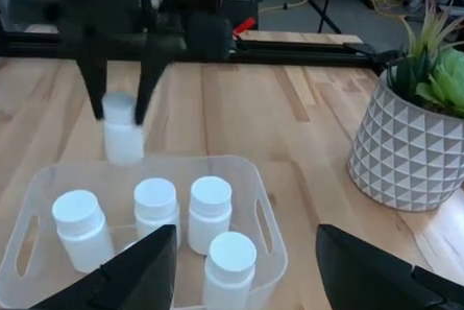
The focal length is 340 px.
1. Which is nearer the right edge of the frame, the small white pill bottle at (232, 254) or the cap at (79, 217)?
the small white pill bottle
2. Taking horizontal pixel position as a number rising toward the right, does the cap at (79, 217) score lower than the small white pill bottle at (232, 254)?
yes
